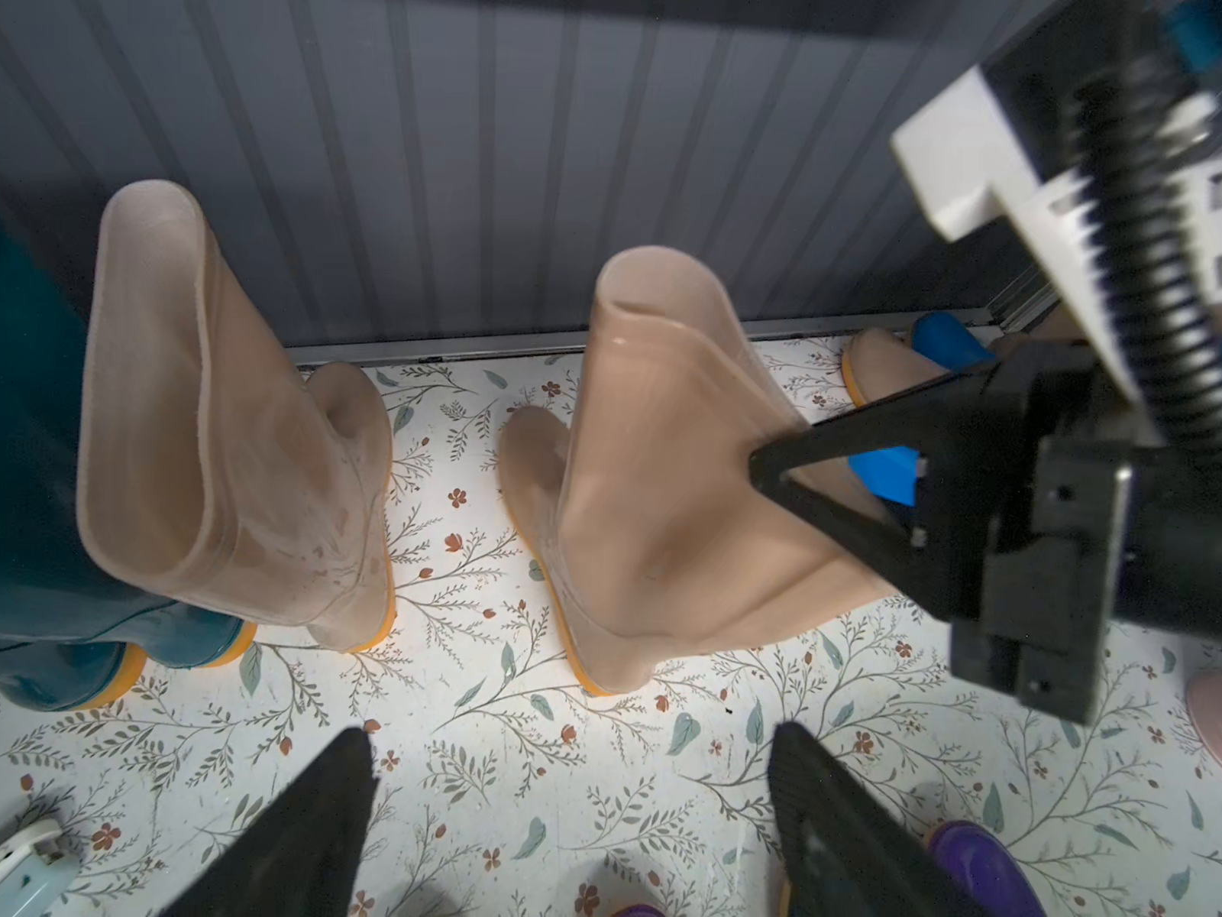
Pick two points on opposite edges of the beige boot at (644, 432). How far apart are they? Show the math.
True size ≈ 16.9 cm
Edges: (592, 316), (740, 647)
Size in the image = √((740 − 592)² + (647 − 316)²) = 363 px
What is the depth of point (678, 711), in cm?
40.1
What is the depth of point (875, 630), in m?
0.456
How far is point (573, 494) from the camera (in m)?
0.285
